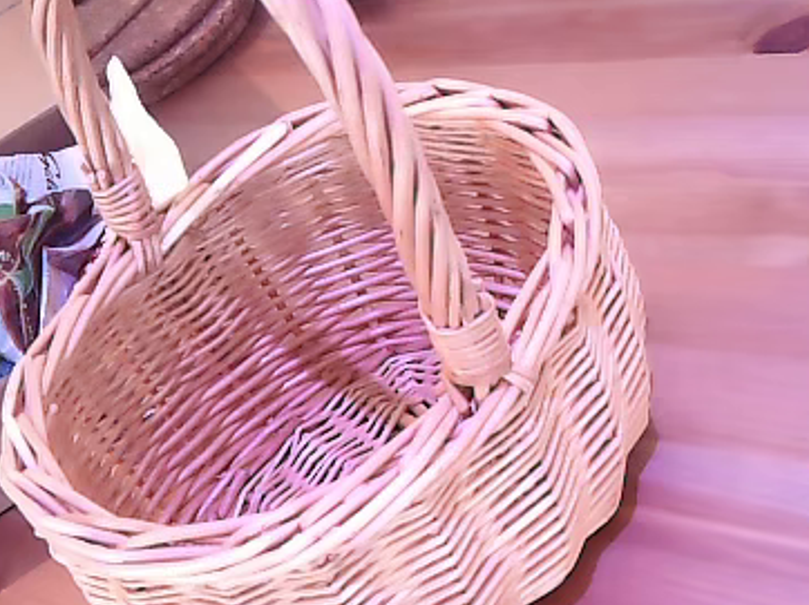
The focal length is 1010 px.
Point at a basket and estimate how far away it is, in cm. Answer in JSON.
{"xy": [557, 324], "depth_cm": 28.5}
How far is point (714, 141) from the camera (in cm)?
47.0
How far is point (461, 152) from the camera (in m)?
0.36
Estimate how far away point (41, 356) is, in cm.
34.6
